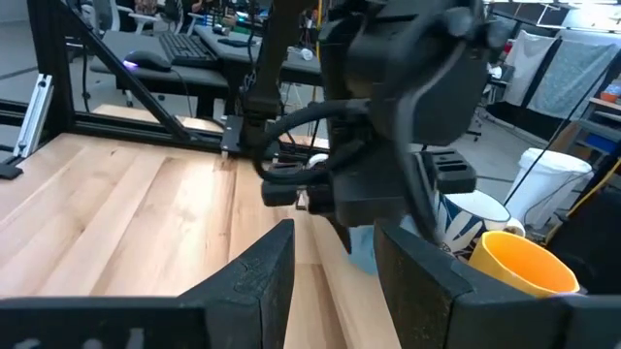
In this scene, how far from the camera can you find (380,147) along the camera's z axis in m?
0.230

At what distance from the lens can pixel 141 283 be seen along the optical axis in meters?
0.352

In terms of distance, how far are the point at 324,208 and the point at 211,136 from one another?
1.587 ft

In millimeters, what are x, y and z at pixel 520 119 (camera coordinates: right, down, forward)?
(3120, -840, 4603)

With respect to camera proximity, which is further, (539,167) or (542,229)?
(542,229)

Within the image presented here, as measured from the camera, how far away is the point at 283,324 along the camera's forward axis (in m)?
0.085

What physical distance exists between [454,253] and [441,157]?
161mm

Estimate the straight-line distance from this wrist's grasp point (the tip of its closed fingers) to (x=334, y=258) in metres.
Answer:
0.303

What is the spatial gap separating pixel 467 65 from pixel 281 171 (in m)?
0.175

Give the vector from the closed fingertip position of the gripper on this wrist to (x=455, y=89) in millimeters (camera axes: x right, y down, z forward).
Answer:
(71, -67, 64)

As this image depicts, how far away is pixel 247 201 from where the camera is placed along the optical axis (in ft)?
1.783

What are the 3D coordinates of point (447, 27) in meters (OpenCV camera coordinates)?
(0.071, -0.076, 0.159)

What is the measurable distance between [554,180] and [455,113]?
2.628 m

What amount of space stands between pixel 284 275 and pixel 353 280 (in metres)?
0.311

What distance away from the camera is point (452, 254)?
38.0 centimetres

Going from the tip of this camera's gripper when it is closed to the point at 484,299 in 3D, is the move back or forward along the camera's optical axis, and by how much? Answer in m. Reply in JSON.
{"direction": "back", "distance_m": 0.052}

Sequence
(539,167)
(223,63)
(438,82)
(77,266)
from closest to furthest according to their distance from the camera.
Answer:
1. (438,82)
2. (77,266)
3. (223,63)
4. (539,167)

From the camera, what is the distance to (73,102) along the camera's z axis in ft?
1.955

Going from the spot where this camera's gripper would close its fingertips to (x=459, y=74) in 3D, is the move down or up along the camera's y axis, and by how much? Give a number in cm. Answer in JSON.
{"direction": "up", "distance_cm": 7.4}

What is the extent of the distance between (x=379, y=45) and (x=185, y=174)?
478 millimetres

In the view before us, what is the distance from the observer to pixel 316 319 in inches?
14.35

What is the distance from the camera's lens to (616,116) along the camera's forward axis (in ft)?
11.214

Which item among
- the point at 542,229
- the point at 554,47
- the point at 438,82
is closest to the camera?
the point at 438,82

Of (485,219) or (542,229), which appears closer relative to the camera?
(485,219)

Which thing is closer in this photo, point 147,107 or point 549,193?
point 147,107

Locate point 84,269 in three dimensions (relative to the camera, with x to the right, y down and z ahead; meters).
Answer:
(-0.250, 0.104, 0.351)

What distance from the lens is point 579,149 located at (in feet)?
11.802
